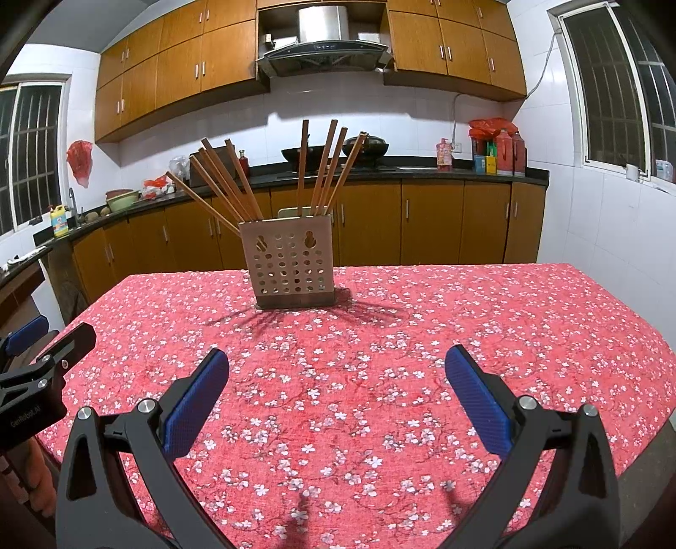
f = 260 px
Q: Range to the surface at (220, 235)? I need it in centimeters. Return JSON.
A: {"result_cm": 151.6}
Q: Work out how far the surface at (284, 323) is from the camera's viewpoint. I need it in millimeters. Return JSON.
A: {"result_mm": 367}
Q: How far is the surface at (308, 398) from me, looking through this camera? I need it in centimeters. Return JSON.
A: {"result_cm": 24.3}
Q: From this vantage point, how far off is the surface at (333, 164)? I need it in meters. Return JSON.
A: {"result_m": 0.296}
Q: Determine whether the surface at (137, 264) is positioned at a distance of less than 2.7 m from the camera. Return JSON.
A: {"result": true}
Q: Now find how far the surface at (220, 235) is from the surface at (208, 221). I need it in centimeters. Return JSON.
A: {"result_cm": 12.6}
